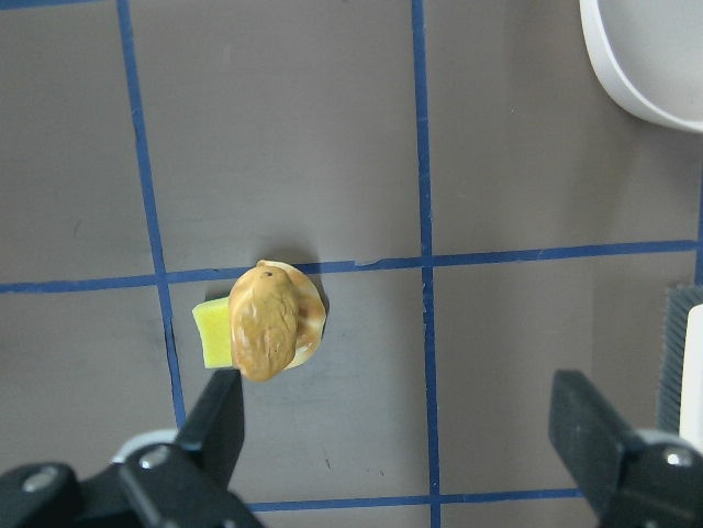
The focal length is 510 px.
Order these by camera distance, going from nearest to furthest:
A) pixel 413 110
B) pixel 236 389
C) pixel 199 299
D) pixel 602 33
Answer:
1. pixel 236 389
2. pixel 602 33
3. pixel 413 110
4. pixel 199 299

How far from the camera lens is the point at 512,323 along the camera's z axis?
0.452 metres

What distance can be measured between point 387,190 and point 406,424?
0.707ft

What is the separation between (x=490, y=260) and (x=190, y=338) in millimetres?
278

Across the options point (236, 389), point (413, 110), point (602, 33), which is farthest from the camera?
point (413, 110)

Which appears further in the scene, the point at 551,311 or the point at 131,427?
the point at 131,427

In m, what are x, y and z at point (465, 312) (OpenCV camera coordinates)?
(0.097, 0.045, 0.452)

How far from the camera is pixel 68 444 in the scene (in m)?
0.486

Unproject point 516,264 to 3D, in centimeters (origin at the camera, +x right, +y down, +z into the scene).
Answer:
(14.0, 0.1, 44.4)

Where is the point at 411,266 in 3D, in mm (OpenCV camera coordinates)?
(48, 3, 446)

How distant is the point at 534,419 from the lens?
18.34 inches

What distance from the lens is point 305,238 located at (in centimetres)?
44.3

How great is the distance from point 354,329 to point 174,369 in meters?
0.171

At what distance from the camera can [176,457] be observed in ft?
0.313

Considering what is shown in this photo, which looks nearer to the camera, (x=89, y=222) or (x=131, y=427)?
(x=89, y=222)

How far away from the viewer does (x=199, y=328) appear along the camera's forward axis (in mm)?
431

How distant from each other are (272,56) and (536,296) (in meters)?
0.304

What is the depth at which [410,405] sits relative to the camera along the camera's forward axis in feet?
1.538

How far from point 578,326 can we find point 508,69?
229 mm

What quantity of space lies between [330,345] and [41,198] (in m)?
0.285

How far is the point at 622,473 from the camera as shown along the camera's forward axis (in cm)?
10.2

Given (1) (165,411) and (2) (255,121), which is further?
(1) (165,411)

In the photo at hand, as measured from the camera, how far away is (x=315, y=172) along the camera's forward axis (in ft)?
1.420
